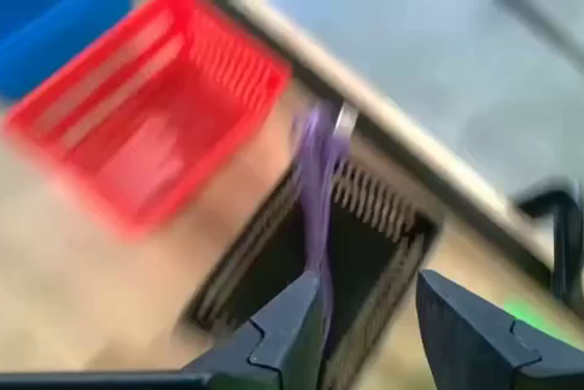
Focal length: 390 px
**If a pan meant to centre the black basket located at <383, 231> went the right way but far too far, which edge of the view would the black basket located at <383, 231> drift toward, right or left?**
left

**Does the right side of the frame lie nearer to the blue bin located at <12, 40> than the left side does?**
no

